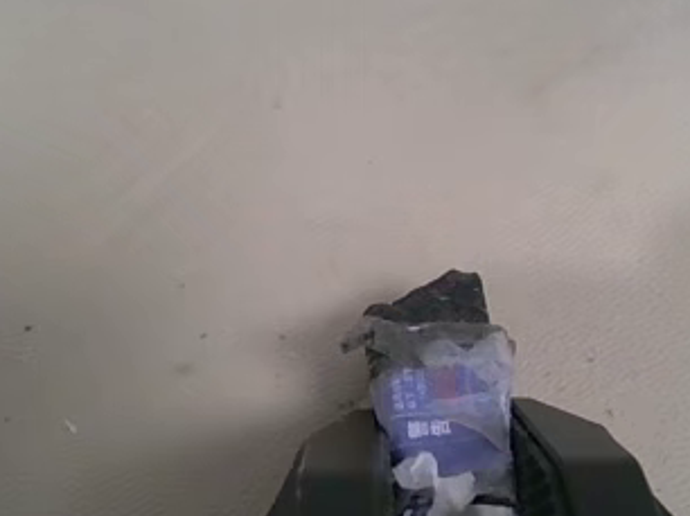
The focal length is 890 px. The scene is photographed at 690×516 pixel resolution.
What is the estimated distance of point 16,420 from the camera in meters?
0.112

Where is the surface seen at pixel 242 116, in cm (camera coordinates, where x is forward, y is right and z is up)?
(13.8, -1.5, 2.1)

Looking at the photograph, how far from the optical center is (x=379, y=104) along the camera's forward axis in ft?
0.452

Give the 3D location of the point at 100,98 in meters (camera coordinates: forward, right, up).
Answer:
(0.141, -0.038, 0.024)

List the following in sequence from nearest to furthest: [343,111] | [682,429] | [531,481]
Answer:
[531,481], [682,429], [343,111]

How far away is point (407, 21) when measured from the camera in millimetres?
147

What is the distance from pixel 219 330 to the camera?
0.119 metres

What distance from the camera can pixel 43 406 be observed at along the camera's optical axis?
4.44 inches

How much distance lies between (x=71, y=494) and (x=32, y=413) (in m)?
0.013

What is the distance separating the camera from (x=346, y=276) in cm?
12.2

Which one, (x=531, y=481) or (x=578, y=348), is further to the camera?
(x=578, y=348)

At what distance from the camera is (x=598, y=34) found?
0.467ft

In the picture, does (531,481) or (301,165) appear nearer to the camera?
(531,481)

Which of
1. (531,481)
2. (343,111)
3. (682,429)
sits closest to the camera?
(531,481)

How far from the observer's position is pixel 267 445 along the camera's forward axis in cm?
11.0

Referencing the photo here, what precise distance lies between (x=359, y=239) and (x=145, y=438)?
40mm

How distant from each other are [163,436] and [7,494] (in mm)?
20

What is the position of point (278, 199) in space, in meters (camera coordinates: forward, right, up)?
(0.130, -0.009, 0.008)

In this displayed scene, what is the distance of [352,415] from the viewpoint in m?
0.093

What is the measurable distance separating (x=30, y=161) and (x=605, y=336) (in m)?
0.087

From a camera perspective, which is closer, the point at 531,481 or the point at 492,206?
the point at 531,481

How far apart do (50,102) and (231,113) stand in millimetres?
28
